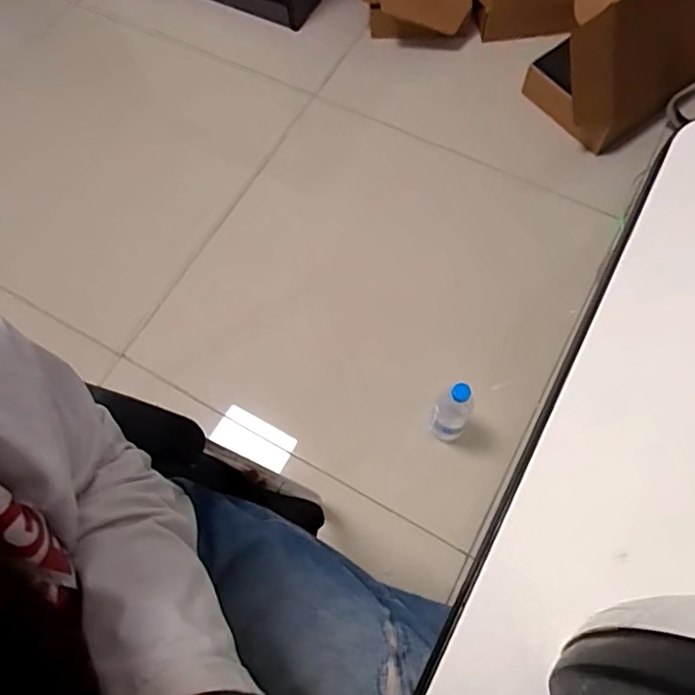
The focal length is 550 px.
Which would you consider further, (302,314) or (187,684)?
(302,314)

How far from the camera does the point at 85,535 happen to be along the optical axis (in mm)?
333

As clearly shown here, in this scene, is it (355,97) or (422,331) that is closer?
(355,97)

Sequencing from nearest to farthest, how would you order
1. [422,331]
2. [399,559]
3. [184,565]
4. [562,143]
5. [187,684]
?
1. [187,684]
2. [184,565]
3. [399,559]
4. [562,143]
5. [422,331]

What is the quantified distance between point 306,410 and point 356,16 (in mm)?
1116

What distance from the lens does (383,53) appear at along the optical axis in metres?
1.381

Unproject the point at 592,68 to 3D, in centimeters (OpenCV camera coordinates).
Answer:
(50.7, -57.7, 114.4)

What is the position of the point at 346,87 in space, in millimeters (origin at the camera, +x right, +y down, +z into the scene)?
(-3, -658, 1400)

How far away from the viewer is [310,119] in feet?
4.344

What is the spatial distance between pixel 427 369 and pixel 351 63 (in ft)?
2.933

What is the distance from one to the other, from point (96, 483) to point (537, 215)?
1303mm

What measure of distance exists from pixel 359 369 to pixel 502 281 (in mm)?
527

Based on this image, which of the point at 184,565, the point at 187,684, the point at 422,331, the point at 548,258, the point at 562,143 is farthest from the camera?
the point at 422,331

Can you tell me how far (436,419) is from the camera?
1014 millimetres

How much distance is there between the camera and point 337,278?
5.516 ft

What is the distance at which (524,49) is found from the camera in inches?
51.25

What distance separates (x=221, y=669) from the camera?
0.285 m

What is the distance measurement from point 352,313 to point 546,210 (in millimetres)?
640

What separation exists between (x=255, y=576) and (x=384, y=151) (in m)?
1.195

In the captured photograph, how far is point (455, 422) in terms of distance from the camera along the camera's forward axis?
39.81 inches

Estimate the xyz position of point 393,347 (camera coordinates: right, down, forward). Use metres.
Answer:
(0.146, -0.001, 1.750)

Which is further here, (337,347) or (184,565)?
(337,347)

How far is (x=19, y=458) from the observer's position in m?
0.235
